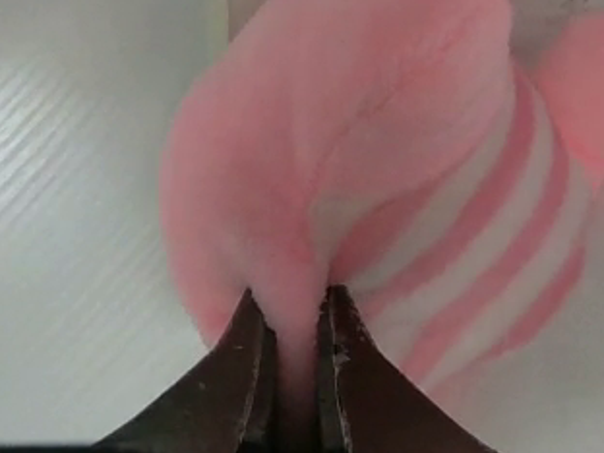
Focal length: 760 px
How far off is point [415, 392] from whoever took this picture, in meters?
About 0.09 meters
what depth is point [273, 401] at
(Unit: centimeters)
About 9 centimeters
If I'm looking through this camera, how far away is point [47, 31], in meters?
About 0.21 meters
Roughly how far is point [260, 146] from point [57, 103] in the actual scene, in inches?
About 4 inches
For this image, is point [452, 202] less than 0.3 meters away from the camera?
Yes
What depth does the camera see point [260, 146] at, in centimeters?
About 14 centimeters
